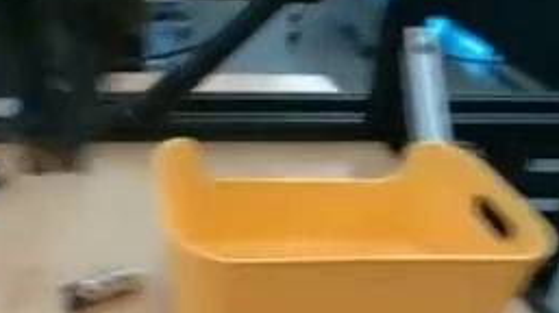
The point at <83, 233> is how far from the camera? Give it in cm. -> Roughly 48 cm from the viewpoint.
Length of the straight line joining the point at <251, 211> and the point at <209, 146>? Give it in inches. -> They're about 6 in apart.
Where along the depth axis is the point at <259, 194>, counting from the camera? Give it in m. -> Depth: 0.48 m.
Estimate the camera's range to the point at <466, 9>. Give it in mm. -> 676 mm, roughly.
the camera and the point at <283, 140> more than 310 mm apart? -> Yes
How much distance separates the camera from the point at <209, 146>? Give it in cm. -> Depth: 64 cm.
